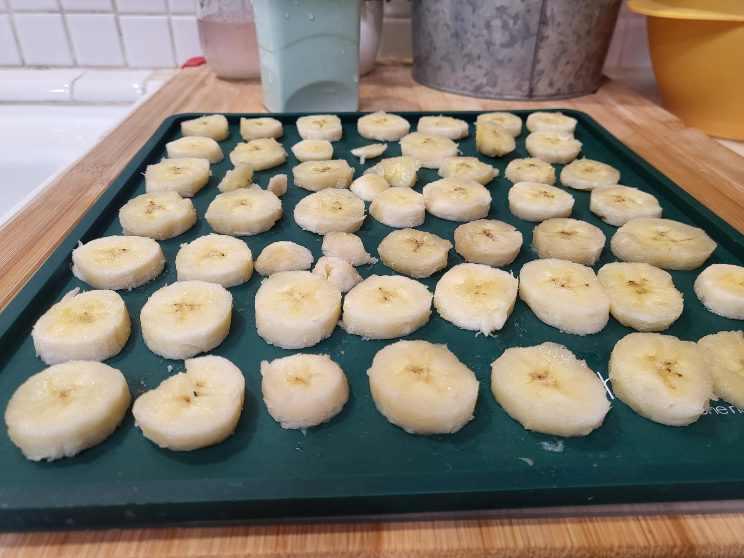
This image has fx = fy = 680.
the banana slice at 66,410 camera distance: 0.18 m
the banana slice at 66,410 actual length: 0.03 m
